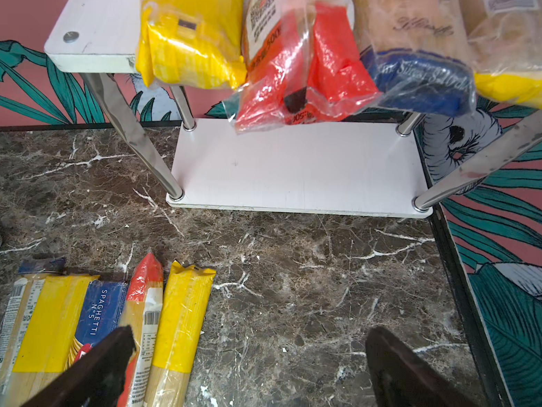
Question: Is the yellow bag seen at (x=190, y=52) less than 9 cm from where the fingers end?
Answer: no

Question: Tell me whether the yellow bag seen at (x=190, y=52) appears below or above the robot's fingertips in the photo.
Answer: above

